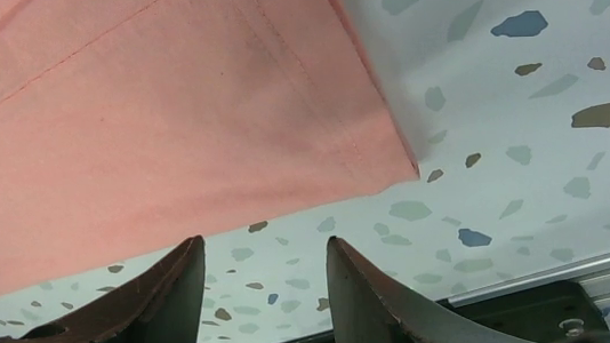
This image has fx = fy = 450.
Tell me if the cloth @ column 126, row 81 is further right than the fingers. Reply YES or NO. -> NO.
What distance along the pointing axis separates the jaws from the cloth, in inches? Just the number. -> 2.2
